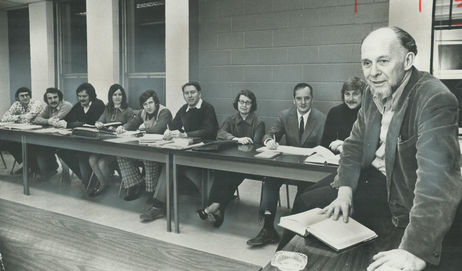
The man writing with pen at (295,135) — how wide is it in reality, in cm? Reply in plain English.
Best guess: 41 centimetres.
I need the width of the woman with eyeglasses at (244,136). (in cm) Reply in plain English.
Somewhere near 39 centimetres.
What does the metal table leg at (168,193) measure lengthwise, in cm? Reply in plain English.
Estimated 72 centimetres.
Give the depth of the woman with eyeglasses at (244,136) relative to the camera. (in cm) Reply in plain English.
Depth: 423 centimetres.
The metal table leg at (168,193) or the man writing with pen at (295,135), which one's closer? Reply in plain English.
The man writing with pen is closer.
